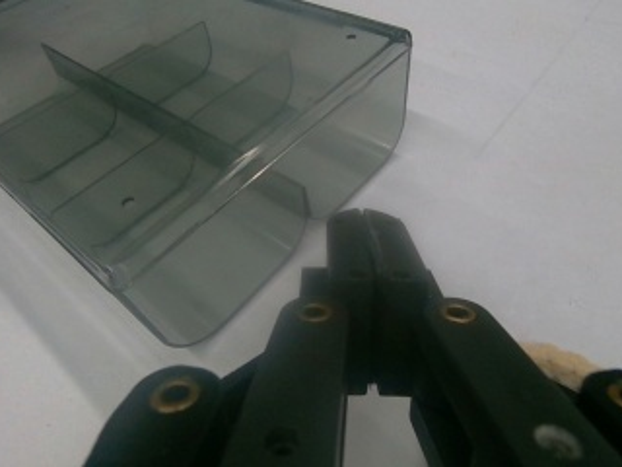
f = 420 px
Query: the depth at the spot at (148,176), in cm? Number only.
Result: 18.4
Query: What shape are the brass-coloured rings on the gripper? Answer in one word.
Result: Round
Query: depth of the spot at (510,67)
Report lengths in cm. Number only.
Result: 20.5
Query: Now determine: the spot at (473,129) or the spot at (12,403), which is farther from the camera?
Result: spot at (473,129)
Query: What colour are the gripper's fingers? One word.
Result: Black
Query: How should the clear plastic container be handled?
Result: Grip it gently by its sides, as the thin plastic could crack.
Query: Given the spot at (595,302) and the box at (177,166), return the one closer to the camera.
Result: spot at (595,302)
